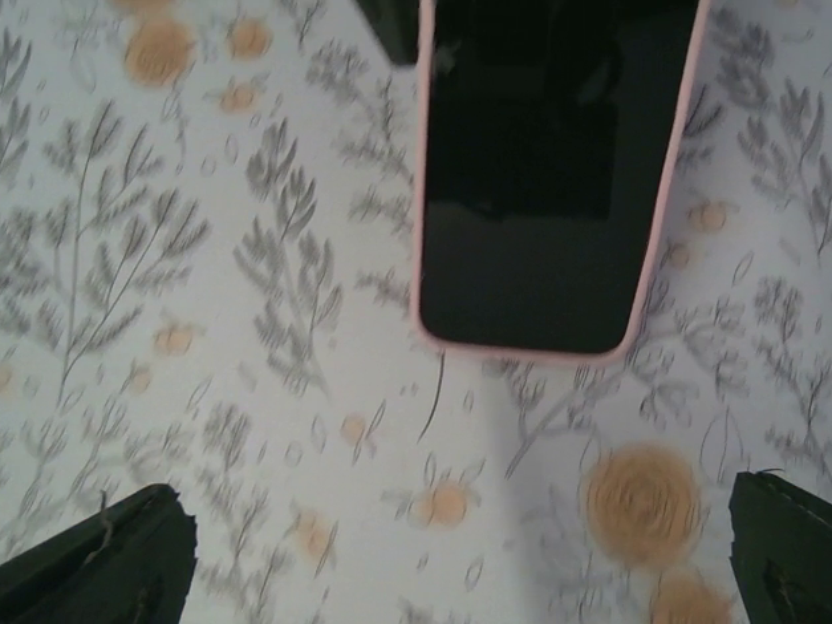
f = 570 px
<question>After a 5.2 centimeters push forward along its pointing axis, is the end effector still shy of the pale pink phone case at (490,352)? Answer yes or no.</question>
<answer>yes</answer>
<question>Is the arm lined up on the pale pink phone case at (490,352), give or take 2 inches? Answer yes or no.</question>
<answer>yes</answer>
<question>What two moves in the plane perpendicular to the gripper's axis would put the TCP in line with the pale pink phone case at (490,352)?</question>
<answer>right: 0.9 centimeters; down: 2.7 centimeters</answer>
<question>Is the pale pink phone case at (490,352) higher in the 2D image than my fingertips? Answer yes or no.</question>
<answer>yes</answer>
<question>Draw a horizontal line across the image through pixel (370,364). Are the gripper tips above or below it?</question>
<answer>below</answer>
